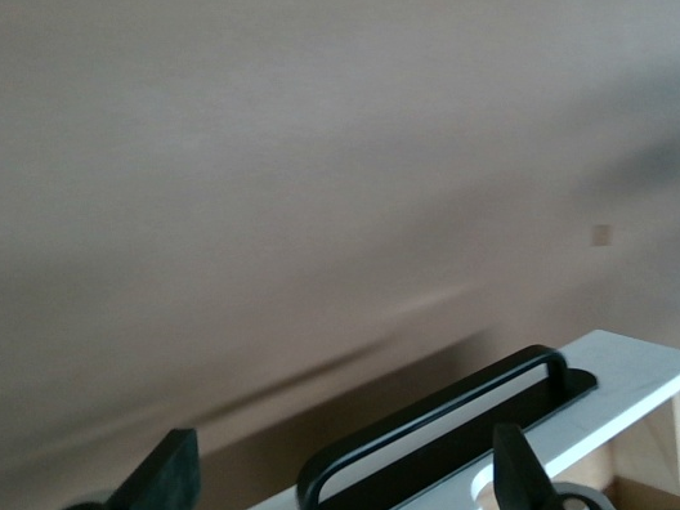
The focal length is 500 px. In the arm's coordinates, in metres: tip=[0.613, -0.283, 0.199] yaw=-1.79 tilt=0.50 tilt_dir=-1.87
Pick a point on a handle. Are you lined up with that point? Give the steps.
Handle: pixel (334, 457)
Where the gripper would land: (222, 306)
Gap right in the picture ≈ 0.019 m
Gap up in the picture ≈ -0.042 m
Picture right, in the arm's axes = (cos(yaw), sin(yaw)) = (cos(-1.79), sin(-1.79)) = (-0.217, -0.976)
Picture up, in the arm's axes = (-sin(yaw), cos(yaw)) = (0.976, -0.217)
Move = gap right × picture right + gap up × picture up = 0.019 × (-0.217, -0.976) + (-0.042) × (0.976, -0.217) = (-0.045, -0.009) m
New position = tip + move = (0.613, -0.283) + (-0.045, -0.009) = (0.568, -0.292) m
Length of the move = √((-0.045)² + (-0.009)²) = 0.046 m
Lined up (within 0.02 m)? 0.046 ≥ 0.02, so no
